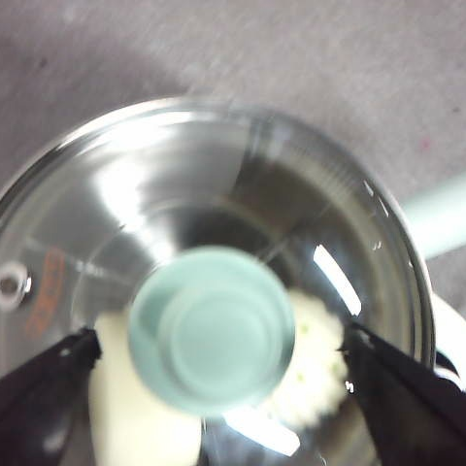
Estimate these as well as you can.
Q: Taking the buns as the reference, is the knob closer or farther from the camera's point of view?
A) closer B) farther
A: A) closer
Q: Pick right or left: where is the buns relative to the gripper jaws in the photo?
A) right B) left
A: A) right
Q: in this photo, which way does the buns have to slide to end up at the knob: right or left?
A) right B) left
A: B) left
